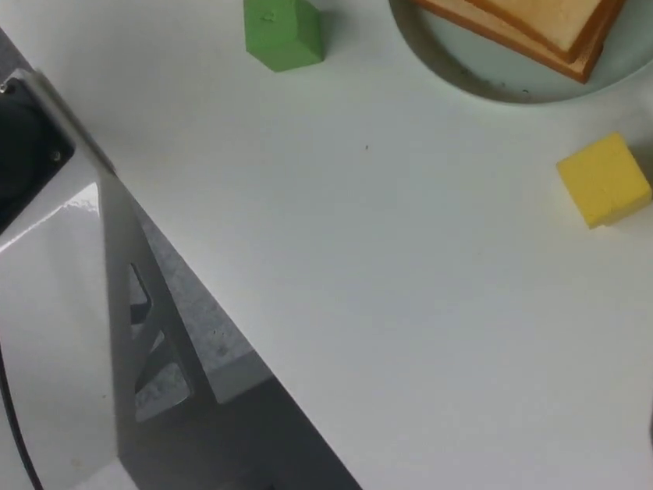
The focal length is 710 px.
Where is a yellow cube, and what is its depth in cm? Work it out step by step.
Location: (601, 175)
Edges: (573, 199), (637, 164)
Apparent size = √((637 − 573)² + (199 − 164)²) = 73 px
Real size ≈ 3.5 cm
Distance from the camera = focal length × real size / apparent size = 710 × 3.5 / 73 = 34.0 cm
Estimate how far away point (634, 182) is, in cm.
34.5
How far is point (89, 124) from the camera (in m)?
0.50
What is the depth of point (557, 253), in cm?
38.6
